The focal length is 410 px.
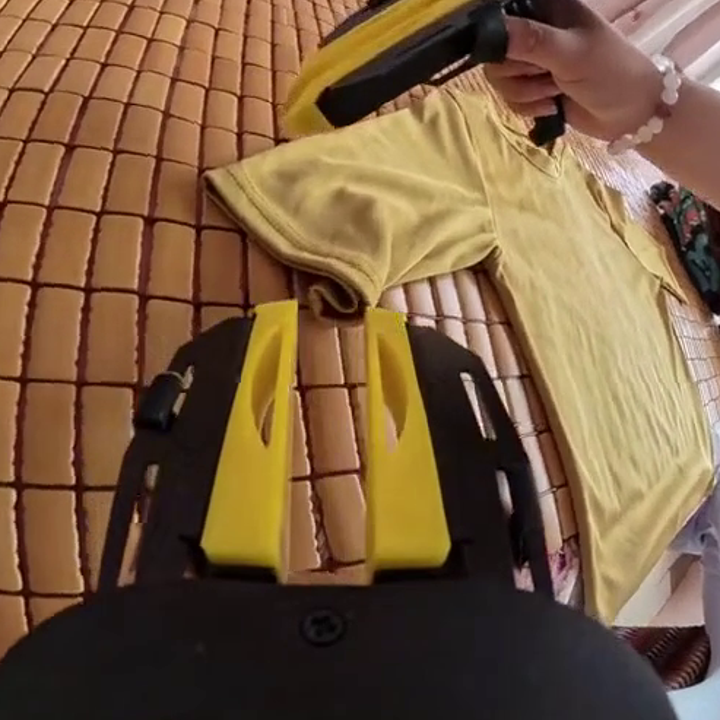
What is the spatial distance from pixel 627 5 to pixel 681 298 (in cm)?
233.8

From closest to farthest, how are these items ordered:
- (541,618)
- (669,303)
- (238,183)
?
(541,618) → (238,183) → (669,303)

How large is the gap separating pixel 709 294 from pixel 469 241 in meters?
1.06

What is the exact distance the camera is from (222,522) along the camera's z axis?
0.07 m

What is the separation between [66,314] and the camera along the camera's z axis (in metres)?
0.17

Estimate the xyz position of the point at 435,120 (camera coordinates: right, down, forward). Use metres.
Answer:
(0.088, -0.262, 0.403)

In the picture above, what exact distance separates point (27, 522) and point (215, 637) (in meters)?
0.15

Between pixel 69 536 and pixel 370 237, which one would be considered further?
pixel 370 237

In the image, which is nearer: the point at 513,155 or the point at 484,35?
the point at 484,35

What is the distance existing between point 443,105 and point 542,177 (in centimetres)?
19.5

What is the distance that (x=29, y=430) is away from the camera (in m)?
0.14

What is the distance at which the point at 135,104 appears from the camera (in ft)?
0.71

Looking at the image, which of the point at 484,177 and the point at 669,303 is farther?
the point at 669,303

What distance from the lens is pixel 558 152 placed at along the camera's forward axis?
615 millimetres

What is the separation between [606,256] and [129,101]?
63.9 cm

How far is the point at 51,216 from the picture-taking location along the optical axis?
171 mm

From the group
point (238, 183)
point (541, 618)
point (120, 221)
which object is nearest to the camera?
point (541, 618)

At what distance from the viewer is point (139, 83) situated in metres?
0.22

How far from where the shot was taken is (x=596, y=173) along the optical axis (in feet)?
2.40

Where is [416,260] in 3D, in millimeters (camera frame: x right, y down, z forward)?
(43, -72, 297)

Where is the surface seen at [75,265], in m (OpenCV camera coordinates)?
(-0.143, -0.044, 0.173)

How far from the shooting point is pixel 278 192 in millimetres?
250
